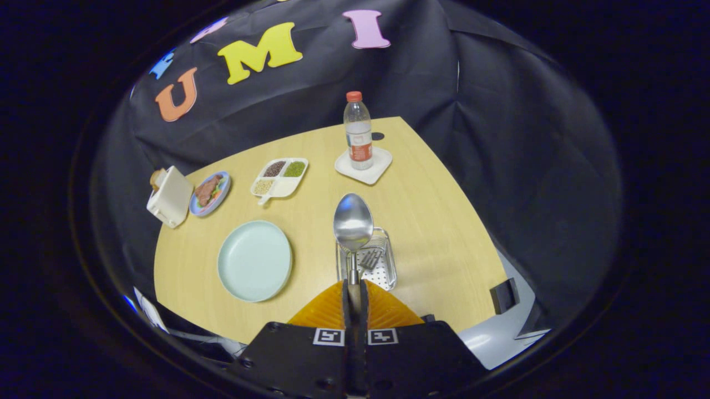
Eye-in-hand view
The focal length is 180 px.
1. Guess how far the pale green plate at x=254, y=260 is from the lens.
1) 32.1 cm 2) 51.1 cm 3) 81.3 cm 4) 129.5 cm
1
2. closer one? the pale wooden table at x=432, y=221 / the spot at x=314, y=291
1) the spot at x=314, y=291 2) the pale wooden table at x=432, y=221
1
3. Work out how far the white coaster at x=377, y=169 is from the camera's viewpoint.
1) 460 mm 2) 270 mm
1
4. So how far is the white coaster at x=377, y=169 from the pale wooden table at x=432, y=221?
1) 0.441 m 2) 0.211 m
2
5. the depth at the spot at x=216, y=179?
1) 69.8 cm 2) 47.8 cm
2
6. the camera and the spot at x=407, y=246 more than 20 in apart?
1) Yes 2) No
2
